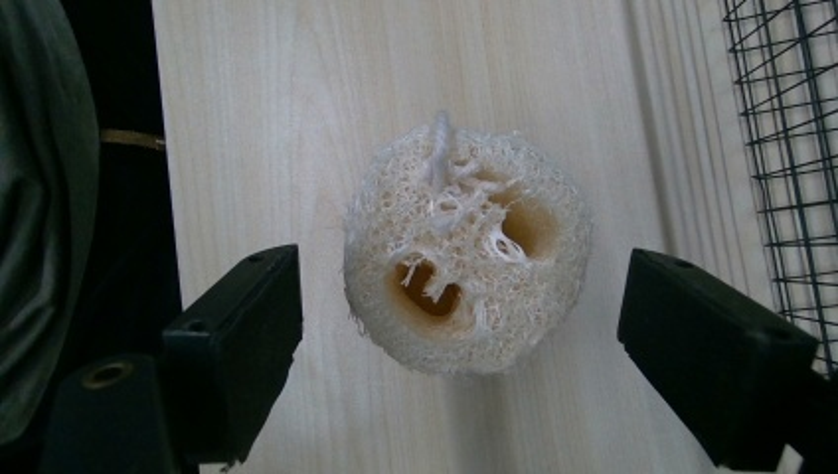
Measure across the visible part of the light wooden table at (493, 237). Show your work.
Physical size ≈ 24.3 cm
Endpoints: (178, 237), (759, 237)
Apparent size = 759 - 178 = 581 px
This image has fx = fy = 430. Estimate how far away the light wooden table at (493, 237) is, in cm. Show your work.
Depth = focal length · physical size / apparent size = 430 · 24.3 / 581 = 18.0 cm
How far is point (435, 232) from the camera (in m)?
0.10
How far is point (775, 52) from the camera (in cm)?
17.2
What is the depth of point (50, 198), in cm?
26.5
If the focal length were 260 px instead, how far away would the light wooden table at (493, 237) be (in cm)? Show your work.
Depth = focal length · physical size / apparent size = 260 · 24.3 / 581 = 10.9 cm
